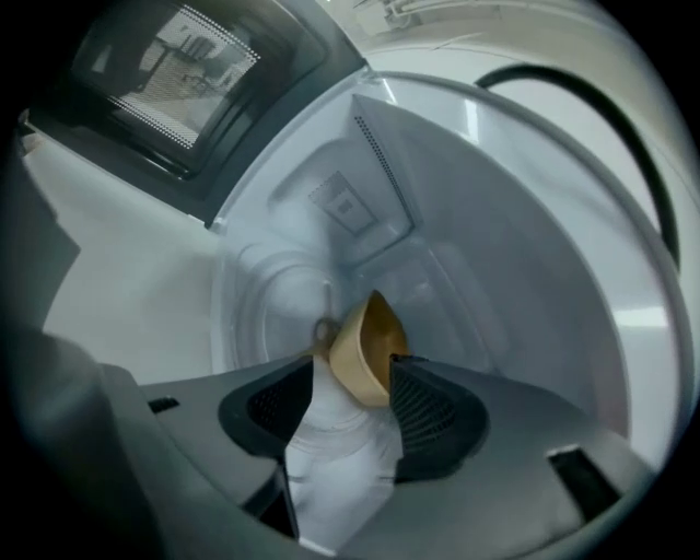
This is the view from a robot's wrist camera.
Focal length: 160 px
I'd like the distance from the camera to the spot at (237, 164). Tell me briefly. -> From the lens, the spot at (237, 164) is about 124 millimeters away.
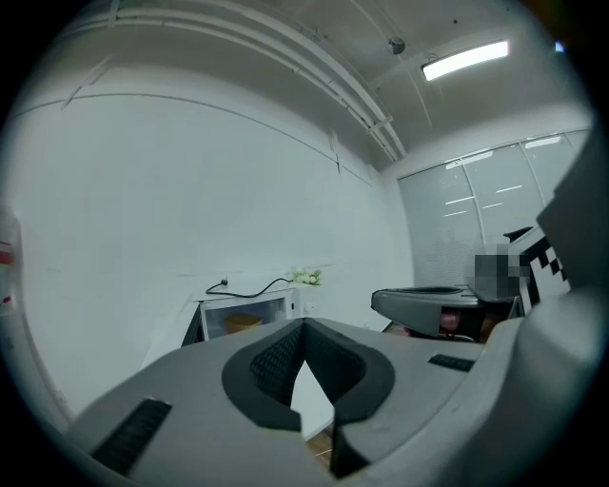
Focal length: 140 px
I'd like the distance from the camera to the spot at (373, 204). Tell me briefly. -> From the lens, the spot at (373, 204) is about 1987 millimeters away.
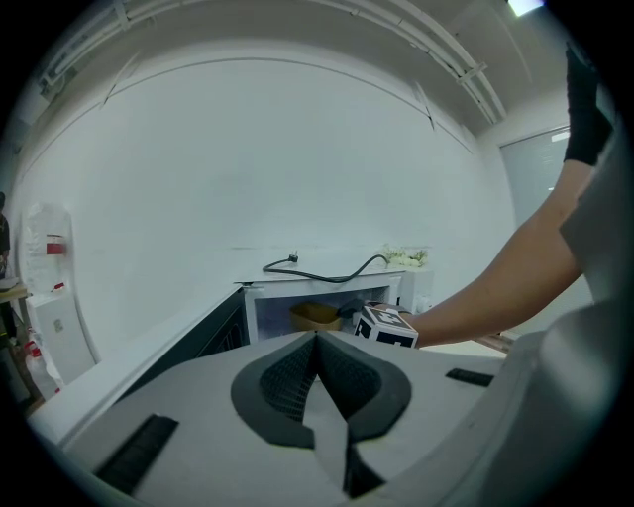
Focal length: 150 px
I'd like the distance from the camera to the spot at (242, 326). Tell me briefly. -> From the lens, the spot at (242, 326) is about 189 millimeters away.
